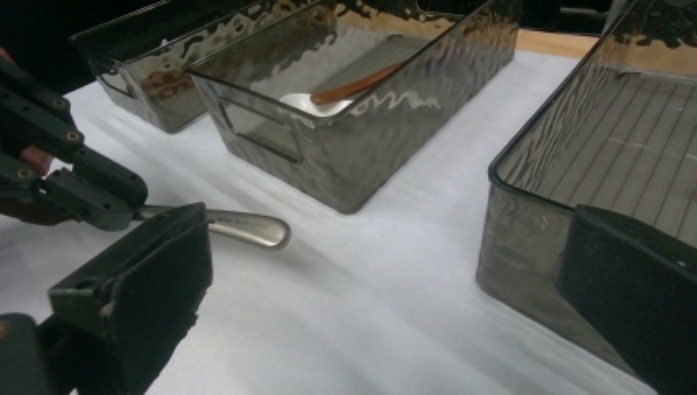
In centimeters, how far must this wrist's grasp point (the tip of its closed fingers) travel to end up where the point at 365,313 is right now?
9.1

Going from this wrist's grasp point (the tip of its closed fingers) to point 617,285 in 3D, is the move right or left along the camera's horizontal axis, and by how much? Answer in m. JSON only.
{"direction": "right", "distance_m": 0.046}

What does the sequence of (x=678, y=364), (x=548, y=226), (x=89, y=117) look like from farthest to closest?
1. (x=89, y=117)
2. (x=548, y=226)
3. (x=678, y=364)

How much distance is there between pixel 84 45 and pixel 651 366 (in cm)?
49.4

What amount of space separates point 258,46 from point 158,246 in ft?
0.907

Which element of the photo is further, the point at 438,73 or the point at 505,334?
the point at 438,73

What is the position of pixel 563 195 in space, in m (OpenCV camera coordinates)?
(0.132, -0.001, 0.218)

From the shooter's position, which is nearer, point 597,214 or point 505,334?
point 597,214

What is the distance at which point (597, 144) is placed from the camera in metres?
0.244

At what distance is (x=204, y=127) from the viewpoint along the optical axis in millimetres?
349

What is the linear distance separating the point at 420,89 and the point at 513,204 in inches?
5.06

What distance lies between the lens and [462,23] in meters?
0.244

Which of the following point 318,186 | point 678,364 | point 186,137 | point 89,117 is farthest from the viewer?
point 89,117

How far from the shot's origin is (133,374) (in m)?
0.059

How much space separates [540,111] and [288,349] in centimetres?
16.5

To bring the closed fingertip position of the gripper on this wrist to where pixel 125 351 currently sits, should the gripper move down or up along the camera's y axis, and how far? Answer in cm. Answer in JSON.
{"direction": "down", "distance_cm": 1.9}

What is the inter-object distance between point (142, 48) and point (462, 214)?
1.397 ft

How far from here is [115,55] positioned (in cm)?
40.6

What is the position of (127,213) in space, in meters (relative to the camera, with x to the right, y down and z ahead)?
(-0.114, 0.008, 0.184)

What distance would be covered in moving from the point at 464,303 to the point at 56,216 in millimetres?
237

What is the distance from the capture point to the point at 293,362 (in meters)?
0.174

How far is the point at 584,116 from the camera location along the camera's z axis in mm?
247

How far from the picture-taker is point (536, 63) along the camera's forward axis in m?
0.337

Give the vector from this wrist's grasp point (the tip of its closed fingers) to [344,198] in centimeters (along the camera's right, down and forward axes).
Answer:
(-1.1, -0.6, 11.5)

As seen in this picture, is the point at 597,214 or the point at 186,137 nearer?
the point at 597,214

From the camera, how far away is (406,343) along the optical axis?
0.566ft

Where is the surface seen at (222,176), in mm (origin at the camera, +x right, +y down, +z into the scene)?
(-101, -16, 289)
